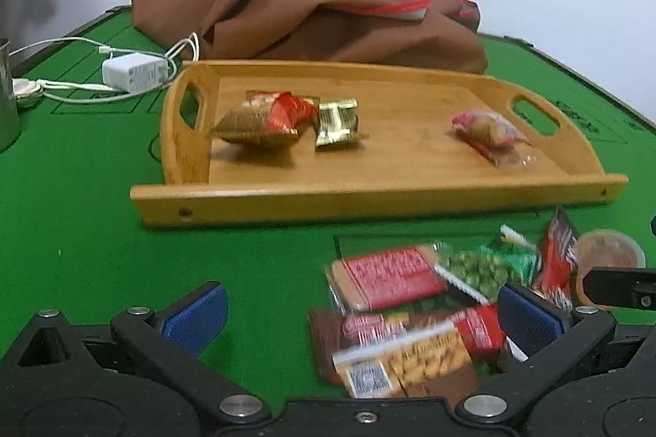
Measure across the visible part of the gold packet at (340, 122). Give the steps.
Actual size ≈ 3.2 cm
Endpoints: (318, 124), (358, 121)
Size in pixels = √((358 − 318)² + (124 − 121)²) = 40 px
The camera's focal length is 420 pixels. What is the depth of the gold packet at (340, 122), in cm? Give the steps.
Distance from the camera = focal length × actual size / size in pixels = 420 × 3.2 / 40 = 33.6 cm
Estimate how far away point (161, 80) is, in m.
0.41
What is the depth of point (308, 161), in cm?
29.8
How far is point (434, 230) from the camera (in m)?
0.27
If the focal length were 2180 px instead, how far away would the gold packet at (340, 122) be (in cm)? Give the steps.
Distance from the camera = focal length × actual size / size in pixels = 2180 × 3.2 / 40 = 174.4 cm
